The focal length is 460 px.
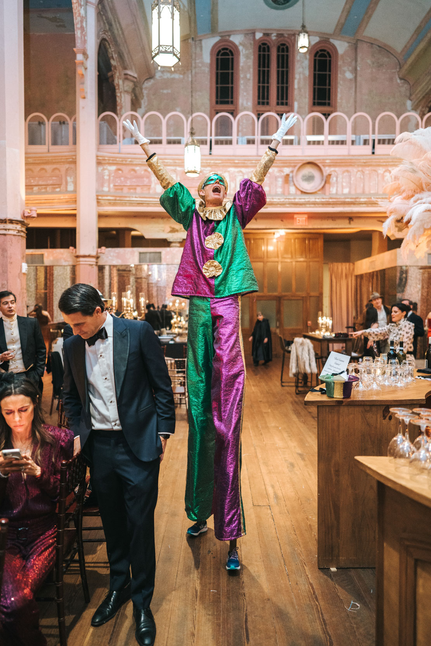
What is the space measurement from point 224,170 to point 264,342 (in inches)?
160

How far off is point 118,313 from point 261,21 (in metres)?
9.40

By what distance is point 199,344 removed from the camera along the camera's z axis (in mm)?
2604

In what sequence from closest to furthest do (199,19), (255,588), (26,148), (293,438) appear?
(255,588)
(293,438)
(26,148)
(199,19)

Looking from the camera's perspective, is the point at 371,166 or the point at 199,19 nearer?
the point at 371,166

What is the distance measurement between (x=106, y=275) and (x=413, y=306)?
606 centimetres

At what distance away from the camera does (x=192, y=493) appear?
2.69 meters

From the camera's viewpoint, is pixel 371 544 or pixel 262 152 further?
pixel 262 152

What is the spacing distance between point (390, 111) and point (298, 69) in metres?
2.95

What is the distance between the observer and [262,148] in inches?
392

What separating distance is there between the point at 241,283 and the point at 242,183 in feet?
2.04

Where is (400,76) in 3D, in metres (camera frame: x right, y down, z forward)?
(5.23, -6.95, 12.93)

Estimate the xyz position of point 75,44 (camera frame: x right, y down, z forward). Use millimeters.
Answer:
(-3496, -6949, 11398)

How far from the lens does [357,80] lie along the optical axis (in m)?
12.9

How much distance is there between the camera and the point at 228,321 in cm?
257

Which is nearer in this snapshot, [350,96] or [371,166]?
[371,166]

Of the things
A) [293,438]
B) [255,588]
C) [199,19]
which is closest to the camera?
[255,588]

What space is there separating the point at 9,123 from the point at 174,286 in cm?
477

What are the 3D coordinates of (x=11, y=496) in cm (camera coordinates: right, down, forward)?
(-85, 72, 190)

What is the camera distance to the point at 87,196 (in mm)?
9562

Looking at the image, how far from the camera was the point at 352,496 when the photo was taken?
8.19ft

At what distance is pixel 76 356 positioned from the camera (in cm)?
197

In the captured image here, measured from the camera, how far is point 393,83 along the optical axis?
42.5ft
